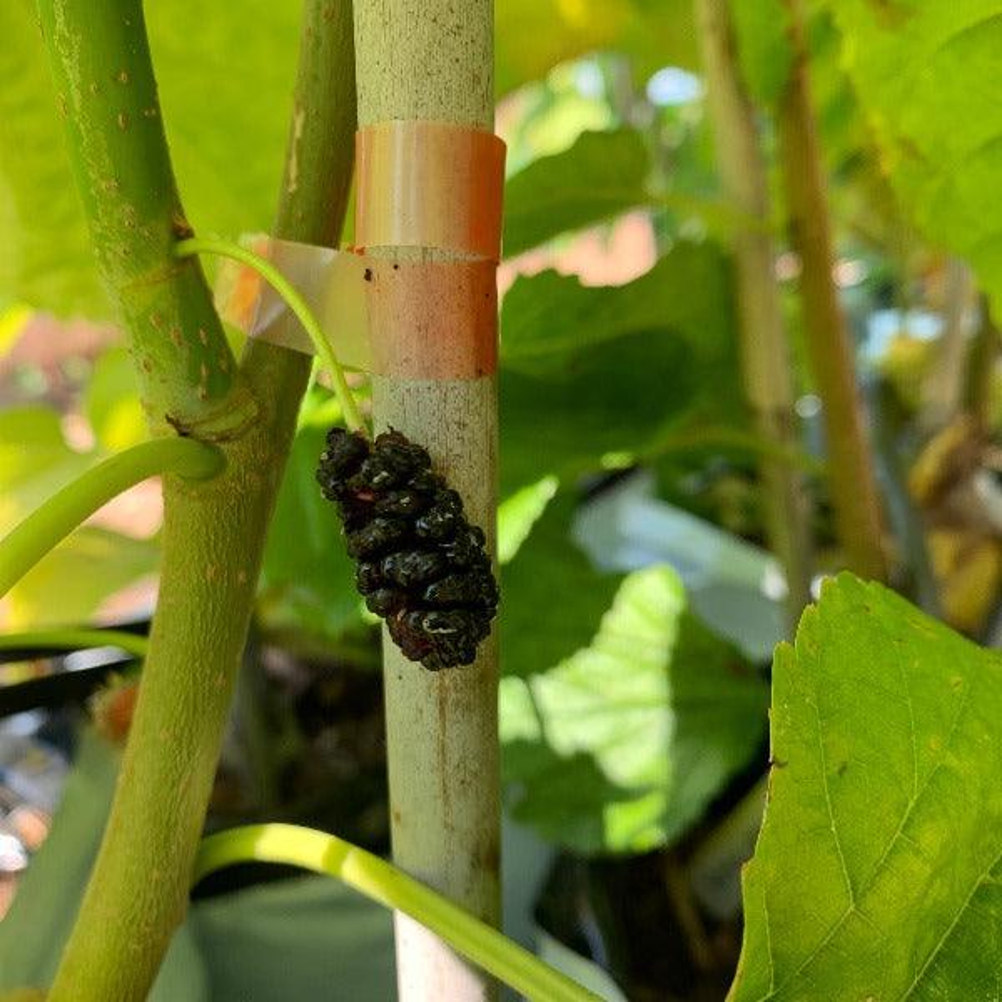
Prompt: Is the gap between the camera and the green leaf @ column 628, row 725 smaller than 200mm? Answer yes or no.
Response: no

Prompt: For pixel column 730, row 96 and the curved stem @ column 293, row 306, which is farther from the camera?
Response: pixel column 730, row 96

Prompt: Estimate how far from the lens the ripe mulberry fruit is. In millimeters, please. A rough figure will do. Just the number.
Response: 166

